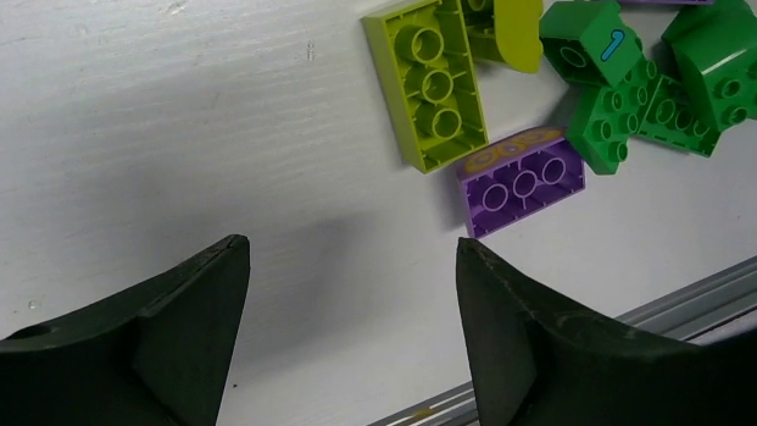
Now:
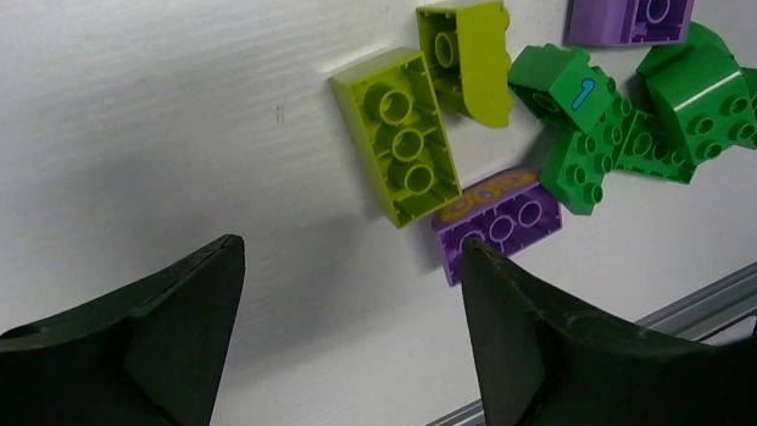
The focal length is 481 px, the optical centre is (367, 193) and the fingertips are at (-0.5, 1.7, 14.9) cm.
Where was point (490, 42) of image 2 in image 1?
out of view
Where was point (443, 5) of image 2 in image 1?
out of view
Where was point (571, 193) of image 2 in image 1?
[596, 149]
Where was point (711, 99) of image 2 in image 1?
[738, 63]
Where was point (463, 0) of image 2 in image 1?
out of view
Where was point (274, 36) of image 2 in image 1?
out of view
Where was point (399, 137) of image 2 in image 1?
[429, 78]
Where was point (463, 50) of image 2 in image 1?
out of view
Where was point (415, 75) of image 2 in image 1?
[447, 15]
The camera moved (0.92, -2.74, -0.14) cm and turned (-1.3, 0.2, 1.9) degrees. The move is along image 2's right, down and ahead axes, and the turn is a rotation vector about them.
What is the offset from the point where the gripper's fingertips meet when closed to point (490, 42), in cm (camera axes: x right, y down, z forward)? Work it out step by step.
In image 1: out of view, so can't triangulate
Estimated depth ≈ 17.1 cm
Right of the camera = (x − centre x) × depth / focal length = (490 − 367) × 17.1 / 481 = 4.4 cm
Down from the camera = (y − centre y) × depth / focal length = (42 − 193) × 17.1 / 481 = -5.4 cm
From the fingertips = (right, down, depth) − fingertips = (4.4, -5.4, 17.1) − (-0.5, 1.7, 14.9) = (4.9, -7.1, 2.2) cm
Would closing now pinch that exact spot? no
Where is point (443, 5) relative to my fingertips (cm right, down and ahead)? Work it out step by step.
In image 1: out of view, so can't triangulate
Estimated depth ≈ 18.0 cm
Right of the camera = (x − centre x) × depth / focal length = (443 − 367) × 18.0 / 481 = 2.8 cm
Down from the camera = (y − centre y) × depth / focal length = (5 − 193) × 18.0 / 481 = -7.0 cm
From the fingertips = (right, down, depth) − fingertips = (2.8, -7.0, 18.0) − (-0.5, 1.7, 14.9) = (3.3, -8.7, 3.1) cm
Would closing now pinch that exact spot? no
